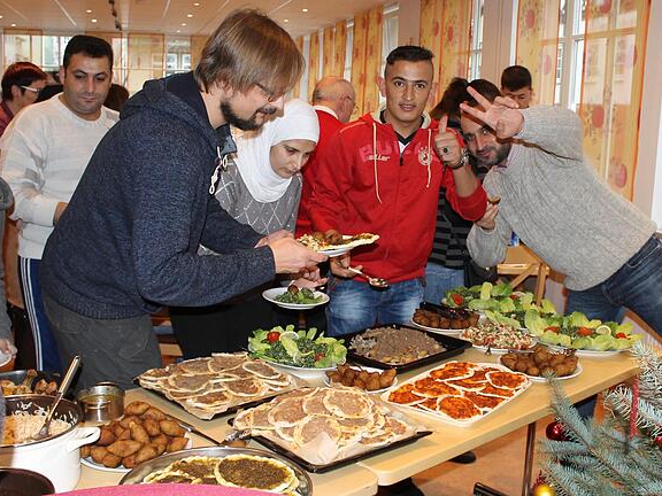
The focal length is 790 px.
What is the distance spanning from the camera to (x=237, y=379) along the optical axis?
2007mm

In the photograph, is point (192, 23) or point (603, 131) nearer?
point (603, 131)

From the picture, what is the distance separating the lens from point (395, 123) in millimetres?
3065

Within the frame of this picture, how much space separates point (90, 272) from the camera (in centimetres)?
197

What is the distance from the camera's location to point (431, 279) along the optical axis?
3.49m

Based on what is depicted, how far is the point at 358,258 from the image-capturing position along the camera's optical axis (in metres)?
3.07

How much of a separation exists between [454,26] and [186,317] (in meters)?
5.88

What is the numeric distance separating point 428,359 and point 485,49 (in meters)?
5.41

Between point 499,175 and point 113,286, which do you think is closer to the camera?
point 113,286

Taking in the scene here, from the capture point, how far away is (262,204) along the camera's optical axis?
2.88m

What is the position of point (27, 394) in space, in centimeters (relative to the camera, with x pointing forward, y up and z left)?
(164, -30, 63)

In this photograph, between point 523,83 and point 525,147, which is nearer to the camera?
point 525,147

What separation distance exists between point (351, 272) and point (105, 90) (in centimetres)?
119

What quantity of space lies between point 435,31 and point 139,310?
6.95 meters

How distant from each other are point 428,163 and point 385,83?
35 centimetres

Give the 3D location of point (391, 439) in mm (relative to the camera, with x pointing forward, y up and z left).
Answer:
(1703, -413, -130)

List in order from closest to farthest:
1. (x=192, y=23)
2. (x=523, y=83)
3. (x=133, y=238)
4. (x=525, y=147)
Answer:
(x=133, y=238), (x=525, y=147), (x=523, y=83), (x=192, y=23)

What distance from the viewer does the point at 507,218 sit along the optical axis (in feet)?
9.45

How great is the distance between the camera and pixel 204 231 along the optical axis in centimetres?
241

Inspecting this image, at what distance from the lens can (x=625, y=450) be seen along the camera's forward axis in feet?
4.91

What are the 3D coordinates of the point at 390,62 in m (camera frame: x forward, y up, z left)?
(3.01, 0.71, -0.23)

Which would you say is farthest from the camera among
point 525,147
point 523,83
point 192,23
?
point 192,23

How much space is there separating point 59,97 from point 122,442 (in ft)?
6.18
